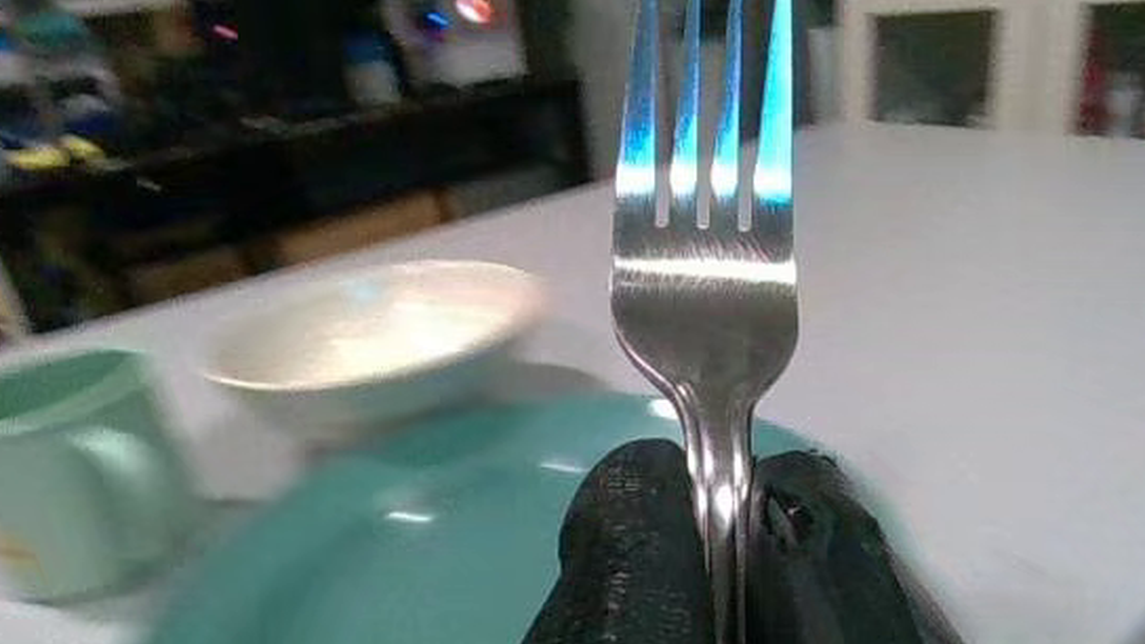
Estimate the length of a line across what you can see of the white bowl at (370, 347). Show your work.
Actual size ≈ 14.1 cm
Opposite edges: (236, 393), (541, 291)
Apparent size = √((541 - 236)² + (393 - 291)²) = 322 px
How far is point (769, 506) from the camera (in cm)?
8.0
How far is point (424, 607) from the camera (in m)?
0.29
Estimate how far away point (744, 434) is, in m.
0.10
